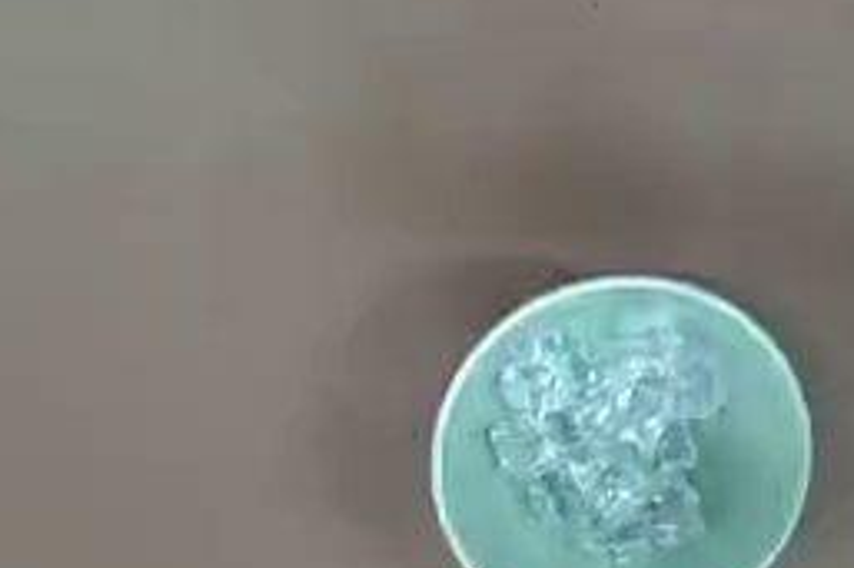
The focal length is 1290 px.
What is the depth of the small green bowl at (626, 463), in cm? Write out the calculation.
Real size ≈ 12.3 cm
Edges: (430, 458), (812, 458)
Size in pixels = 812 - 430 = 382 px
Distance = focal length · real size / size in pixels = 1290 · 12.3 / 382 = 41.5 cm
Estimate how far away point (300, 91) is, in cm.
41.7
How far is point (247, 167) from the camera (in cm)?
42.3
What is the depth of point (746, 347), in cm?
43.0
